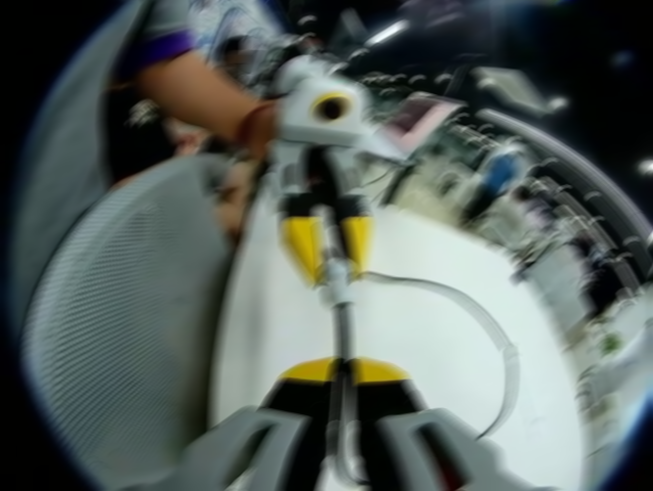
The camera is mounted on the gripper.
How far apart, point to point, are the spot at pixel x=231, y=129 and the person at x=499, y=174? 3530 millimeters.
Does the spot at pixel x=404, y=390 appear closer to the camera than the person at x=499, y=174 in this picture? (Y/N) Y.
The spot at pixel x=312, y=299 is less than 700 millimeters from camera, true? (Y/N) Y.
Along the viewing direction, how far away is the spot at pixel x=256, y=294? 282 millimeters.
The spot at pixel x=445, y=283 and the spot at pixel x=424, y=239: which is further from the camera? The spot at pixel x=424, y=239.
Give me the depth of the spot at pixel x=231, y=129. 232 millimeters.
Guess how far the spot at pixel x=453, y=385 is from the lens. 266 millimeters.
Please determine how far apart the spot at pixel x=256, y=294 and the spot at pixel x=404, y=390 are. 252 millimeters.
